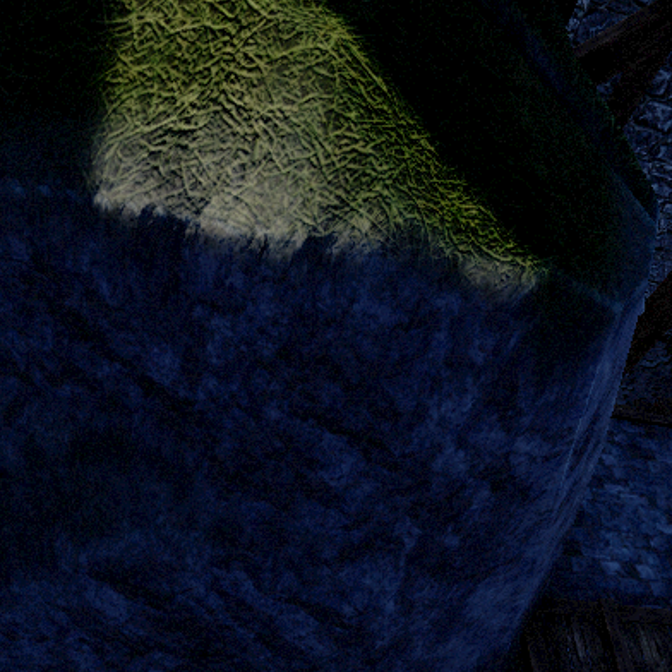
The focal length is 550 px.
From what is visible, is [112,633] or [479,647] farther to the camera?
[479,647]

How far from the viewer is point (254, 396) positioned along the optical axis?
290cm

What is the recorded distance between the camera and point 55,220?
275cm

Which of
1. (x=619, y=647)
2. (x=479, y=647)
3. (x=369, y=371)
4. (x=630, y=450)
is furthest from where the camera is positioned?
(x=630, y=450)

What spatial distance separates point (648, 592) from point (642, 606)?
0.21 metres

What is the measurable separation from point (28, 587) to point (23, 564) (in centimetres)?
16

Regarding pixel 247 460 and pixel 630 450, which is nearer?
pixel 247 460

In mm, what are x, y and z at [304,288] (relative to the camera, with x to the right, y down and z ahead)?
(-148, -212, 2675)

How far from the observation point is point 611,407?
4.18 m

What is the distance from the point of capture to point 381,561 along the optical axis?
133 inches

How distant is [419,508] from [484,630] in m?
1.95

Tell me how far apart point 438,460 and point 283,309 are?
4.04 ft

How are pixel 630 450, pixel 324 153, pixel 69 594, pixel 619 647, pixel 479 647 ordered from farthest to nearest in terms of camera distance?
pixel 630 450 → pixel 619 647 → pixel 479 647 → pixel 69 594 → pixel 324 153

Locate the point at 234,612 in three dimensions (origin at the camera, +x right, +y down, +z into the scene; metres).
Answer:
(-0.68, 1.84, 3.45)

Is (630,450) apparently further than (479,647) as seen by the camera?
Yes

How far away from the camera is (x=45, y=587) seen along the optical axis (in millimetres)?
3342

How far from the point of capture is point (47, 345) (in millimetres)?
3018

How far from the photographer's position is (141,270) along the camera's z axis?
110 inches

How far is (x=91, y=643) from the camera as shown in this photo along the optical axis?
3504 mm

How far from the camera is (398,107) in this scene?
2.82 meters

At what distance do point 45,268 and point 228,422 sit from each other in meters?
1.19

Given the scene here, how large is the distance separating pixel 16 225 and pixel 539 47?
320cm

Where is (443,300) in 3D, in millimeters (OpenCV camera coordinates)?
(527, -160, 2720)
